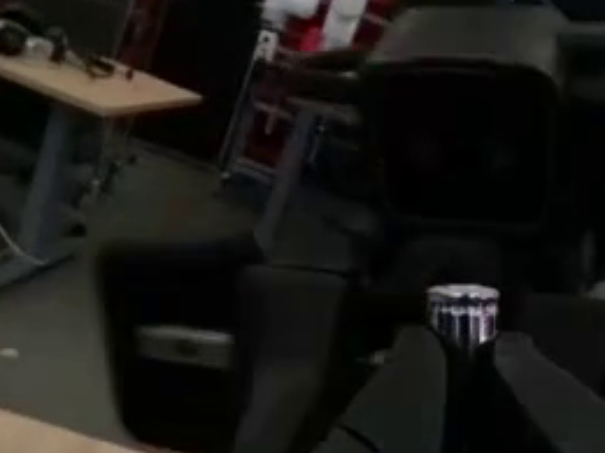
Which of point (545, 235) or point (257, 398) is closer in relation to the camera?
point (257, 398)

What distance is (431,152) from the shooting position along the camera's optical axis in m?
0.183

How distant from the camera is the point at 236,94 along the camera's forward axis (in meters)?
3.883

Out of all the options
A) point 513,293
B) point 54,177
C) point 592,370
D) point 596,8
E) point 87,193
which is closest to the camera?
point 592,370

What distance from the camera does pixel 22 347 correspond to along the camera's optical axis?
234.6cm

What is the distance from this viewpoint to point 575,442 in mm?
68

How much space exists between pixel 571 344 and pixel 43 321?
253.3 centimetres

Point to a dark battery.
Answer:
(457, 391)

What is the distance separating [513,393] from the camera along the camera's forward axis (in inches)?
3.25

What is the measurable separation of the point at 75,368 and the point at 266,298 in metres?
2.280

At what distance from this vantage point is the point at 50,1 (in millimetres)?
2797

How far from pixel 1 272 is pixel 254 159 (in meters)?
1.565

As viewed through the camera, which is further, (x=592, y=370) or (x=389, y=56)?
(x=389, y=56)

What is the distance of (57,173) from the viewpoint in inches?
106.28

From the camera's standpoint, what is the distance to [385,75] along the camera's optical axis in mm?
175

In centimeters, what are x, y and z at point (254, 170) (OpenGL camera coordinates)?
(-23.3, 28.7, -395.7)

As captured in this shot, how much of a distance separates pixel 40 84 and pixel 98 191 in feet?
4.692

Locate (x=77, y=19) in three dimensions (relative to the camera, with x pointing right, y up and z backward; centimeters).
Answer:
(-78.0, 72.9, -276.4)
